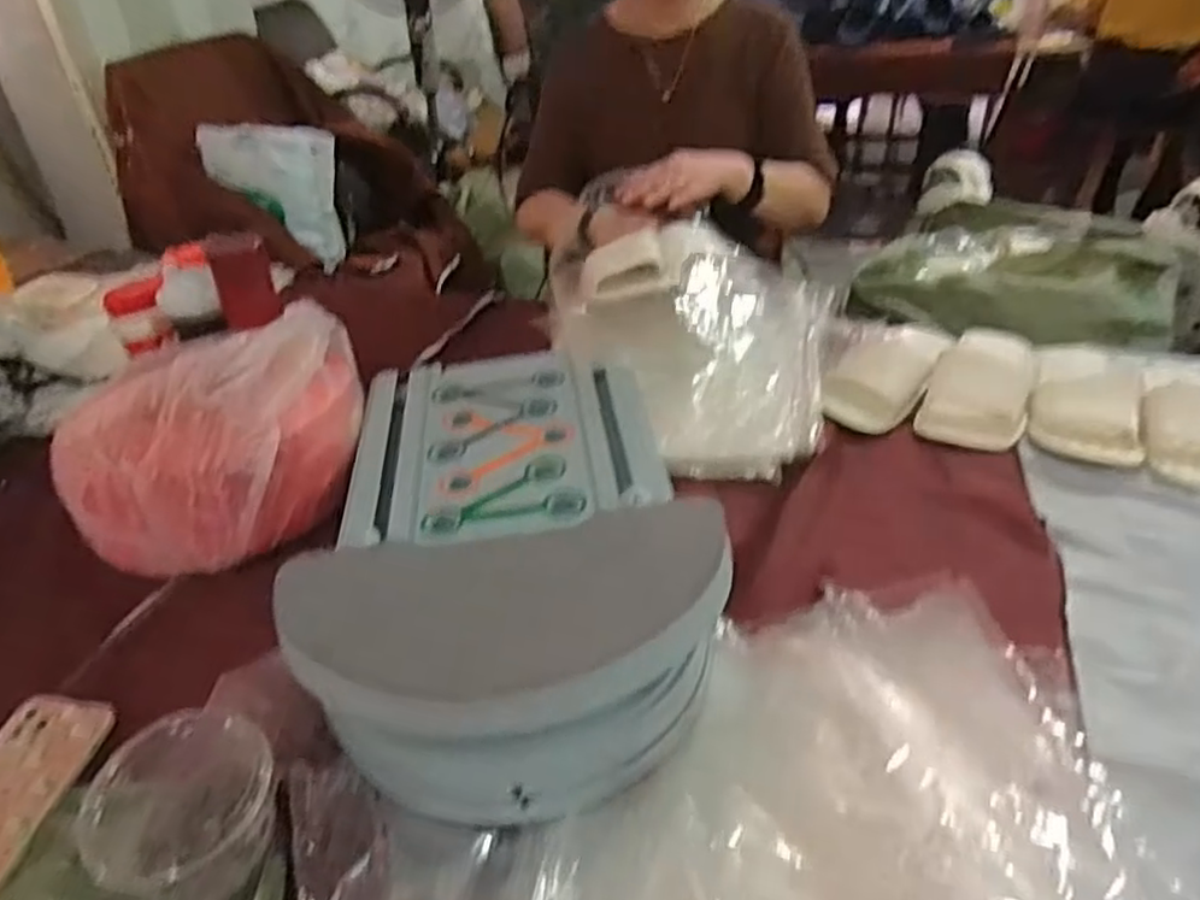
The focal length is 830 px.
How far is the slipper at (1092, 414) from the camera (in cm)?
83.4
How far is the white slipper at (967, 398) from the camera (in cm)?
87.6
